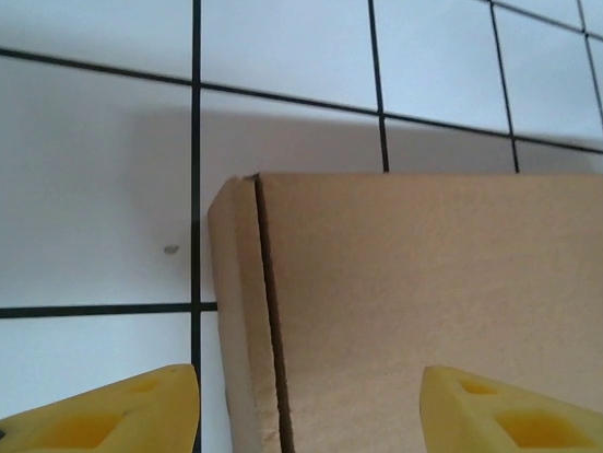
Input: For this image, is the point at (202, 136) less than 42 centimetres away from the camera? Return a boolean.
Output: True
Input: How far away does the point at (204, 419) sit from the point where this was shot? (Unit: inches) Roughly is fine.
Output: Approximately 7 inches.
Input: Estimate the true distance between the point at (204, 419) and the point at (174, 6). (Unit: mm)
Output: Approximately 183 millimetres.
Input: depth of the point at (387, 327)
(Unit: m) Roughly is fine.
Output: Approximately 0.15 metres.
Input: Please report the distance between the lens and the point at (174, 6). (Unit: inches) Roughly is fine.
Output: Approximately 8 inches.
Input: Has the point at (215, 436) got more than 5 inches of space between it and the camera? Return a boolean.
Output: True
